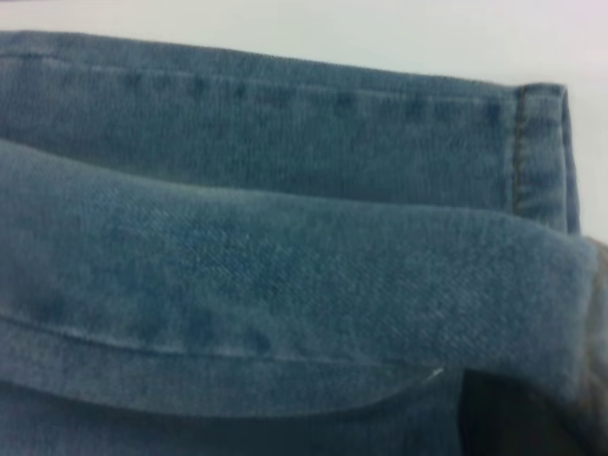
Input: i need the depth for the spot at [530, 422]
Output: 9.3 centimetres
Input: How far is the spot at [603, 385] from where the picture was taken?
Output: 11.3 centimetres
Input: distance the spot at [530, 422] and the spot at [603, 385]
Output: 2.9 centimetres
